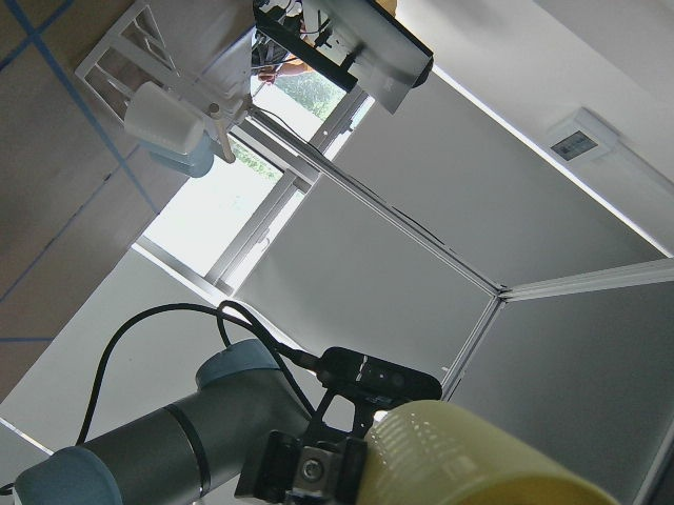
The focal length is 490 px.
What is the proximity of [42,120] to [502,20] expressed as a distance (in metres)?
2.135

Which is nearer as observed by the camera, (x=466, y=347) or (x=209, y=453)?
(x=209, y=453)

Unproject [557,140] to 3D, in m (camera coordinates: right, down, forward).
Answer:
(1.146, -0.600, 2.551)

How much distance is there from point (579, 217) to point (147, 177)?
250.6 centimetres

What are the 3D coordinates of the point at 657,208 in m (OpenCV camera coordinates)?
(1.712, -0.249, 2.611)

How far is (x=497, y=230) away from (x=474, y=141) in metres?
0.523

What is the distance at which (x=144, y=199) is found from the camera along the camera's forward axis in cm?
112.9

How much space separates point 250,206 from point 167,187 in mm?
1575

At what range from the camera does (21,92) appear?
56.1 centimetres

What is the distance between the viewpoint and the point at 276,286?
99.06 inches

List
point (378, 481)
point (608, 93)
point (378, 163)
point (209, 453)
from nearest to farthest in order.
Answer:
point (378, 481) < point (209, 453) < point (608, 93) < point (378, 163)

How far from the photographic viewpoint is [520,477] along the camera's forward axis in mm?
163

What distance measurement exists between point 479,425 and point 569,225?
290.9 cm

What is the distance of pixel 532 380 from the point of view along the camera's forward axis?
2.702 meters

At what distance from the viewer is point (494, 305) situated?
1.403m

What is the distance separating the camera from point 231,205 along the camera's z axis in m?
2.778

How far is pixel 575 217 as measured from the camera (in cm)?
280.6

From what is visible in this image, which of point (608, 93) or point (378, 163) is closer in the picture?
point (608, 93)

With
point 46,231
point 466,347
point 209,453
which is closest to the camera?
point 209,453

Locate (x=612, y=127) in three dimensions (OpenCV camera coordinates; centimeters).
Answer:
(133.1, -61.9, 236.8)

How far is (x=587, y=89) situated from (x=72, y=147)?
226.3 cm

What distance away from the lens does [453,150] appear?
9.051 feet
